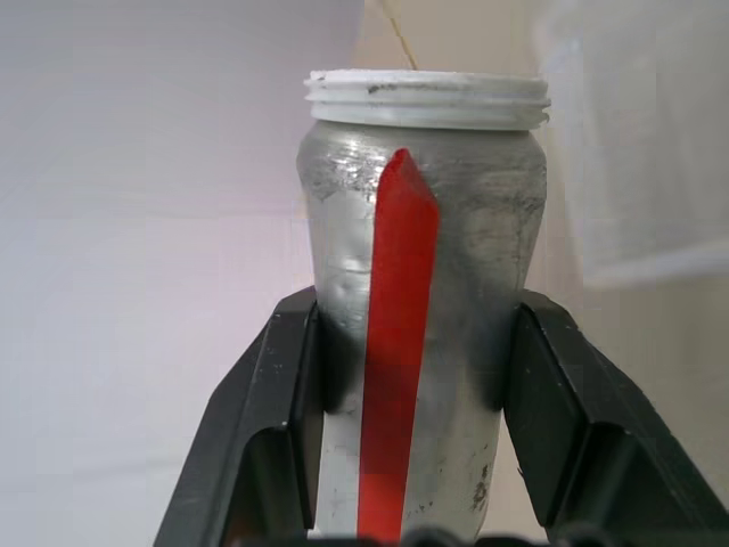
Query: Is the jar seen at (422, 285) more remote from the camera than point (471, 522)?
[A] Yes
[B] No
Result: [B]
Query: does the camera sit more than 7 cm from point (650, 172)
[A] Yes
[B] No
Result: [A]
